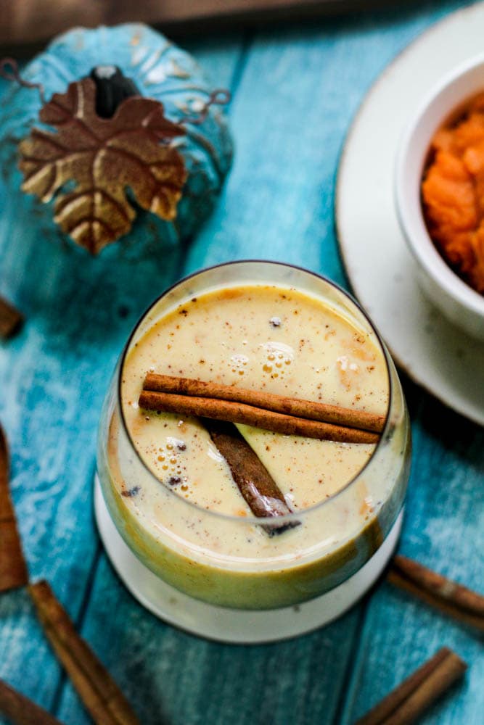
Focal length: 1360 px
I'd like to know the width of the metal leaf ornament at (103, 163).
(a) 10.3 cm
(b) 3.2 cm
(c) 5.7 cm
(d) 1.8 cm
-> (c)
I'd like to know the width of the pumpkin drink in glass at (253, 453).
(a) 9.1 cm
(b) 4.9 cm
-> (a)
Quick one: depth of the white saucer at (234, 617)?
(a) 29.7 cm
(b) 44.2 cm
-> (b)
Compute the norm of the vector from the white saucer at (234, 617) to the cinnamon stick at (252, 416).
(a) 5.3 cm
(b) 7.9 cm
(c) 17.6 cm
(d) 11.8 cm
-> (b)
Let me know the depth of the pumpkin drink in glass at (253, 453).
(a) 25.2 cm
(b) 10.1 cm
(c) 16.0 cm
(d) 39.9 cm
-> (d)
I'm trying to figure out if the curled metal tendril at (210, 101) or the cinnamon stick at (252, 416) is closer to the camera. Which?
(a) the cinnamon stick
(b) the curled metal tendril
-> (a)
